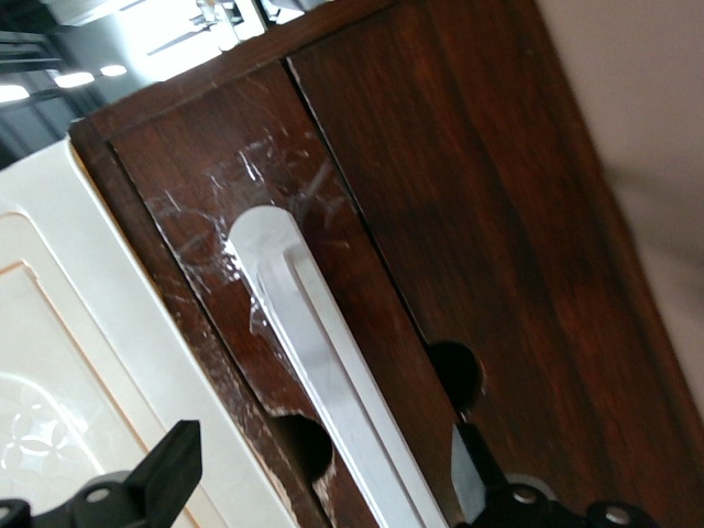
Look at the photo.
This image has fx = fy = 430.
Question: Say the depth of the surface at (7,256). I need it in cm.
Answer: Estimated at 17.5 cm.

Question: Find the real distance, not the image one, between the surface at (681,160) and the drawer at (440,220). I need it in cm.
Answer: I get 9.6 cm.

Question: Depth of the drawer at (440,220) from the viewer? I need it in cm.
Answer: That's 19.9 cm.

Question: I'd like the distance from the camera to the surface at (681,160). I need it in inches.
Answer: Close to 6.6 in.

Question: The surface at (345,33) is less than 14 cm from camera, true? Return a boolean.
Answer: False

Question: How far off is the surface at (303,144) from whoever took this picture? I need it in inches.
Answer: Around 7.3 in.

